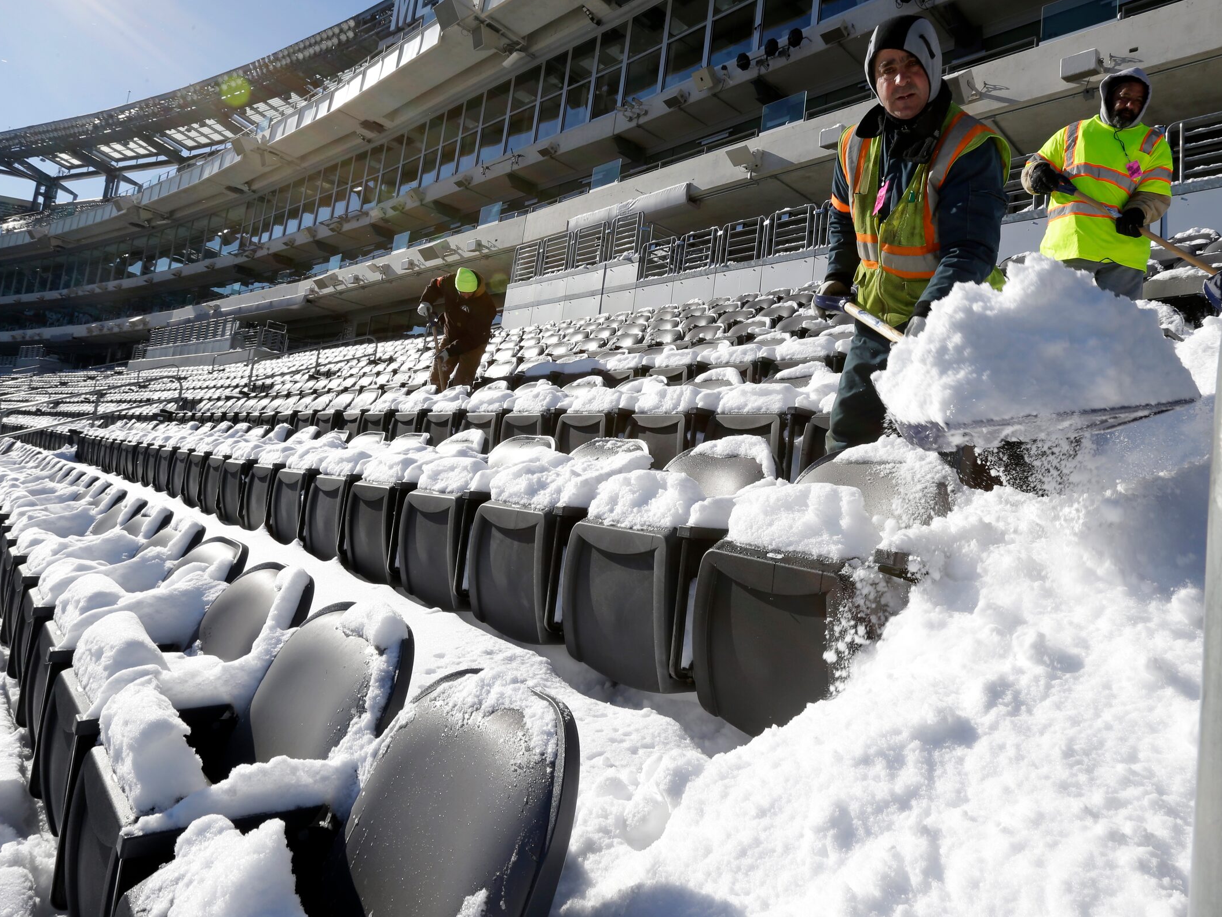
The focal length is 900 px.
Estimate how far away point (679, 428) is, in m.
3.788
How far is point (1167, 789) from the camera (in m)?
1.159
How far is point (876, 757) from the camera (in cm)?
130.8
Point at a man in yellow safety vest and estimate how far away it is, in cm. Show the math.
Position in the image: (906, 211)
Edges: (863, 443), (935, 29)
Size in the image = sqrt((935 - 863)**2 + (443 - 29)**2) = 420 px
Physical size ~ 129.0 cm
Depth = focal length * physical size / size in the image = 900 * 129.0 / 420 = 276.4 cm
